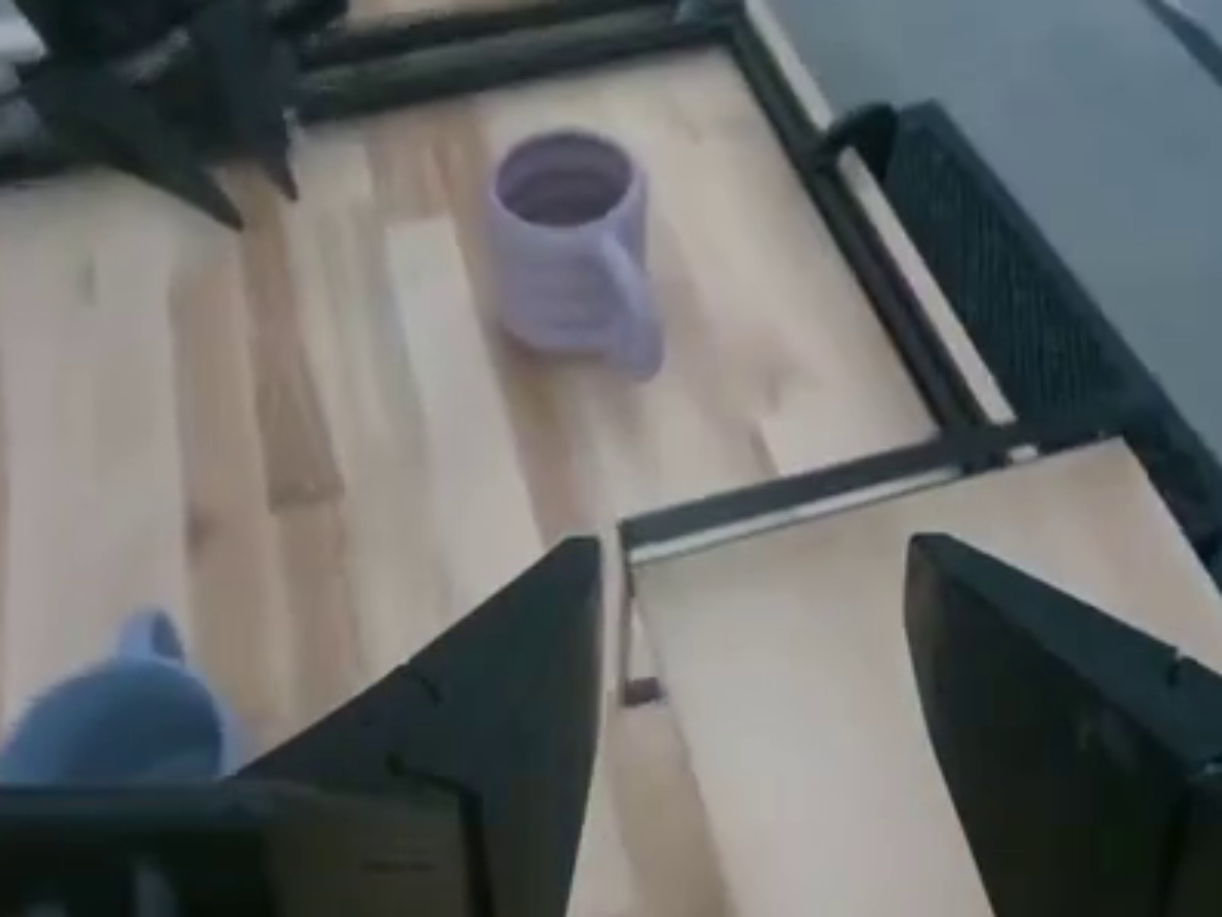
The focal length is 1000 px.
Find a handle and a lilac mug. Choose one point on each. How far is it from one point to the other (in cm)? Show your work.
Handle: pixel (638, 327), depth ≈ 49.5 cm
Lilac mug: pixel (570, 183), depth ≈ 54.1 cm
Offset in the image plane ≈ 9.0 cm
Depth offset = 54.1 - 49.5 = 4.6 cm
Straight-line distance = sqrt(offset in the image plane^2 + depth offset^2) = sqrt(9.0^2 + 4.6^2) = 10.1 cm
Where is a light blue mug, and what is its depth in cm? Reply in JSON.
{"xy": [133, 721], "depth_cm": 39.9}
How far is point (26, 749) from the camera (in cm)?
36.8
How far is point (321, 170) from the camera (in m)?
0.659
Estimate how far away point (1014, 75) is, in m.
2.080
